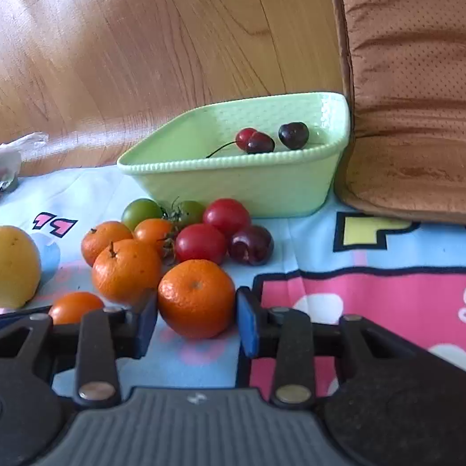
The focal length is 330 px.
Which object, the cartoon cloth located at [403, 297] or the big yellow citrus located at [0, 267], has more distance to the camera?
big yellow citrus
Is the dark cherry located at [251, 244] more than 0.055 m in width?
No
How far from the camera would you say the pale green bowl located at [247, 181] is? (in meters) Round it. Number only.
0.20
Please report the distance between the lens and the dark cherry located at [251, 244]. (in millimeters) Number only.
182
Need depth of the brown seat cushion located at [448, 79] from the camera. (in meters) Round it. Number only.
0.22
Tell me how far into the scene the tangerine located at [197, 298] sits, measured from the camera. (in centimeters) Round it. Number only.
13
